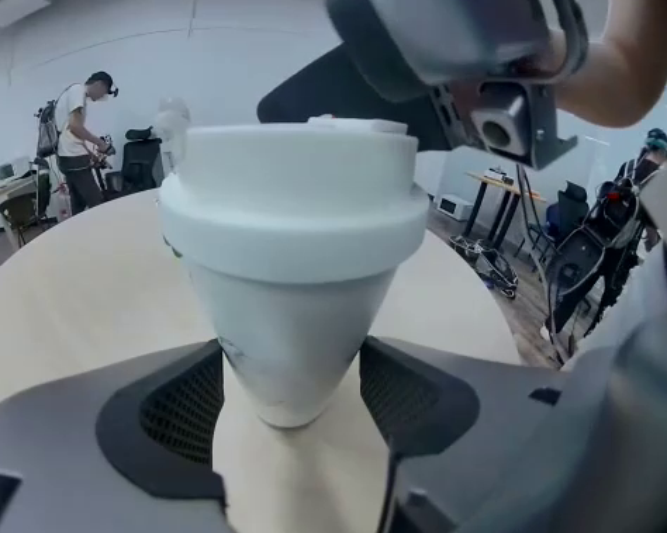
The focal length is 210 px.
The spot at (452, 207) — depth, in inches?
118.6
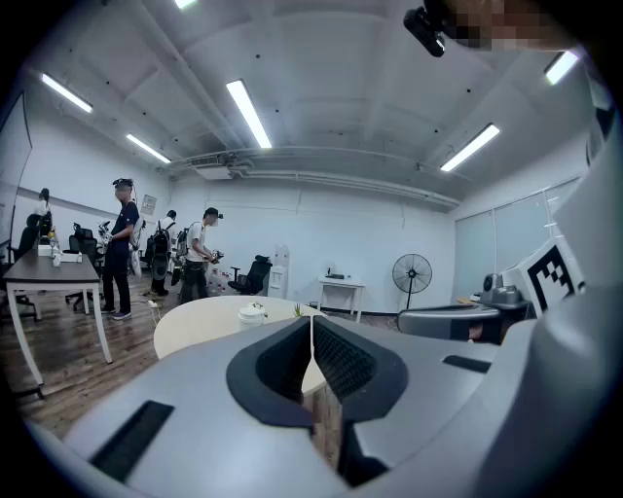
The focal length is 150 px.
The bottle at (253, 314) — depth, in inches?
18.5
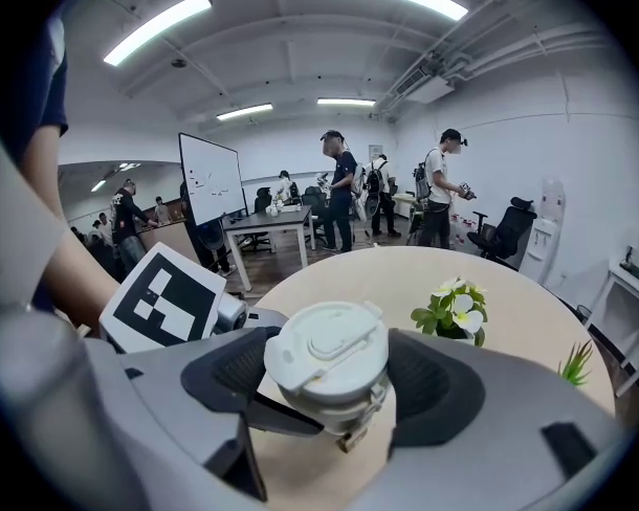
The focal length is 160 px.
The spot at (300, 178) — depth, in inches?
147.0
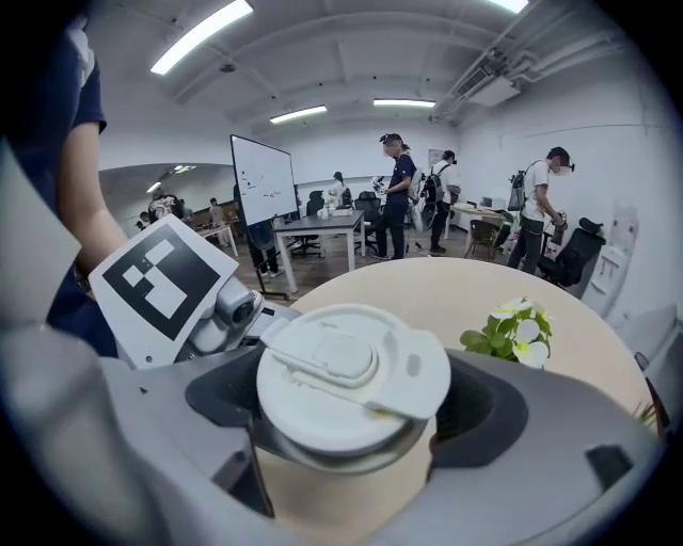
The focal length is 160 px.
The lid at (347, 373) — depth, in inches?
2.3
